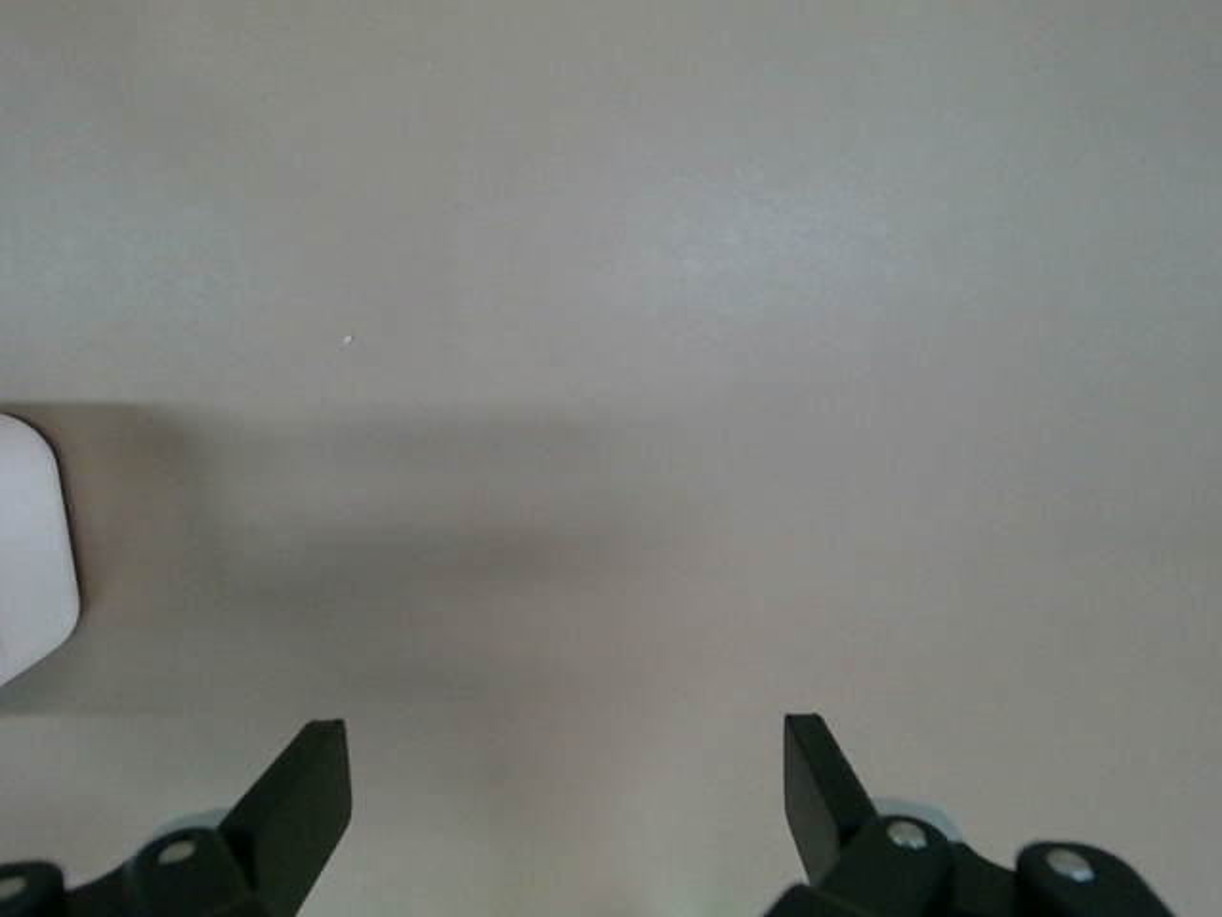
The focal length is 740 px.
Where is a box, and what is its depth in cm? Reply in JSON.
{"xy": [29, 553], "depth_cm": 52.7}
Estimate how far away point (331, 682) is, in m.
0.61
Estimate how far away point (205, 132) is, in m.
0.53
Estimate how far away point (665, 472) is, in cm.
56.6
